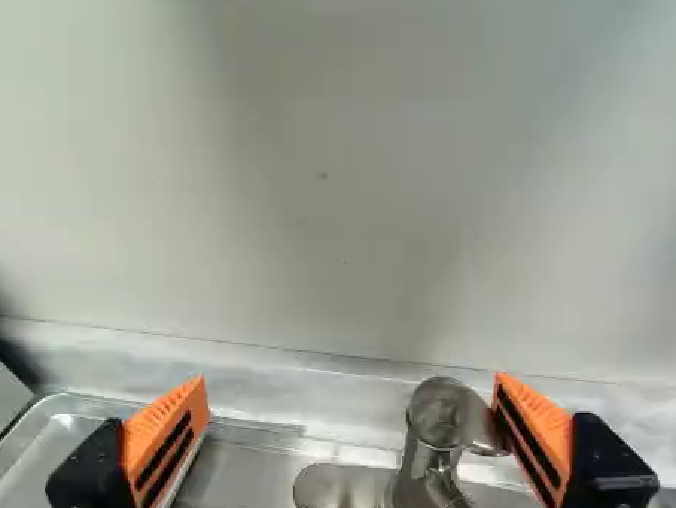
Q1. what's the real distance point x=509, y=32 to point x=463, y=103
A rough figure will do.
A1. Approx. 4cm.

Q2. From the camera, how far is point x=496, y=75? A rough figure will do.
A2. Approx. 22cm.

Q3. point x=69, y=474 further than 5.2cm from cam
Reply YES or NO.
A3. YES.

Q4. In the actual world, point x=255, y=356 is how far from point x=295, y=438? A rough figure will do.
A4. Approx. 11cm.

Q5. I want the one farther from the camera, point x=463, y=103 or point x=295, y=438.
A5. Point x=295, y=438.

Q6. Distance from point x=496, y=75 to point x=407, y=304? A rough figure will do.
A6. Approx. 19cm.

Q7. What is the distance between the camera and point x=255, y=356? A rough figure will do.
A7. Approx. 40cm.

